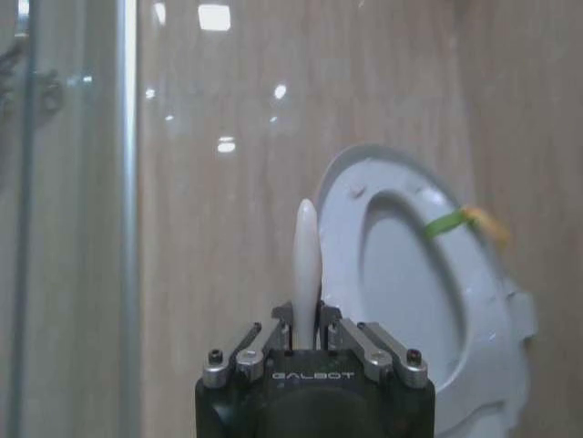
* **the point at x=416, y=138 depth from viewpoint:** 1058mm
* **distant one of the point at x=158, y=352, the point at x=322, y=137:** the point at x=322, y=137
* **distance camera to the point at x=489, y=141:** 996mm
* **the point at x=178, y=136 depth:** 939mm
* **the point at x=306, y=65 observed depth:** 1028mm
